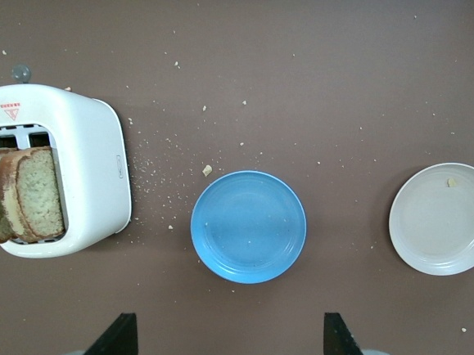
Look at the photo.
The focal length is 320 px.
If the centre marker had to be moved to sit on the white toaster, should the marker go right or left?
left
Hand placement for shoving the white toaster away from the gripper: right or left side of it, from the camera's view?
right
